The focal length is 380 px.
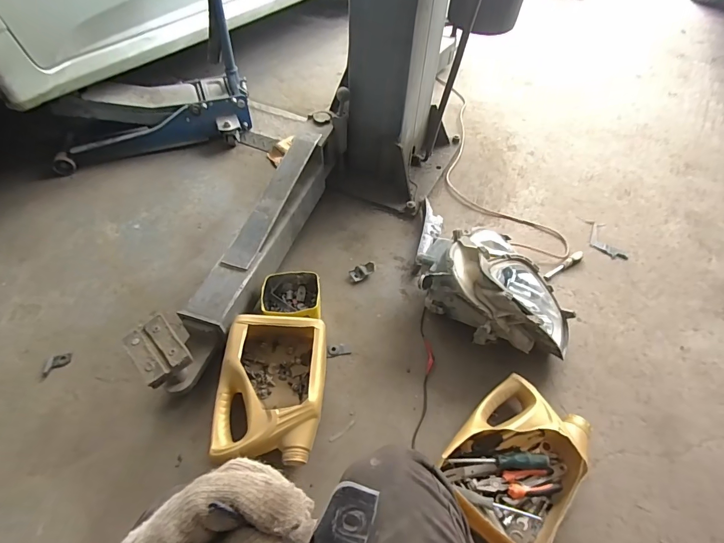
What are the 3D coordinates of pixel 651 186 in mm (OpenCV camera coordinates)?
(1040, -306, 1372)

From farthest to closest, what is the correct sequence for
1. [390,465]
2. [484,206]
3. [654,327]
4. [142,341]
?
[484,206] → [654,327] → [142,341] → [390,465]

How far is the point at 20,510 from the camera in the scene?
688mm

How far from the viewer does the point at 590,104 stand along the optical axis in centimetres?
174.5

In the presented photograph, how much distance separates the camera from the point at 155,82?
1370 mm

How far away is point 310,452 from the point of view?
2.448 feet

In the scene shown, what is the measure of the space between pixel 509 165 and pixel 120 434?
141.5cm

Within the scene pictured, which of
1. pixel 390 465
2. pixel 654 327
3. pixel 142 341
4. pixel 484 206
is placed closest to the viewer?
pixel 390 465

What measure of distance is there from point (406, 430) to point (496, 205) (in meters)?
0.798

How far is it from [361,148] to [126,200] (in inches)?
30.15

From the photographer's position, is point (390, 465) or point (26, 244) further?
point (26, 244)

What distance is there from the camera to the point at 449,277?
82.4 cm

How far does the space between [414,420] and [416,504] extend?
44.0 centimetres

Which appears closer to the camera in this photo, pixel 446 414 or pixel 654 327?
pixel 446 414

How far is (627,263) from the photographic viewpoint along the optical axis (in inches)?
44.26

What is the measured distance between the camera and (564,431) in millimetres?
710

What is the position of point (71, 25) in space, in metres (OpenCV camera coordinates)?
(-0.806, -0.684, 1.060)

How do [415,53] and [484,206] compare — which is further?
[484,206]

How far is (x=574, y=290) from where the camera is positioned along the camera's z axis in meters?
1.033

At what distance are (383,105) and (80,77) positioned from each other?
0.907 m

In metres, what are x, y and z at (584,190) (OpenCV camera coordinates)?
(0.783, -0.284, 1.342)

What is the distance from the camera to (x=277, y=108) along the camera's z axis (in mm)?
1635

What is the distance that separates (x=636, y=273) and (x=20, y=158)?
1.905 meters
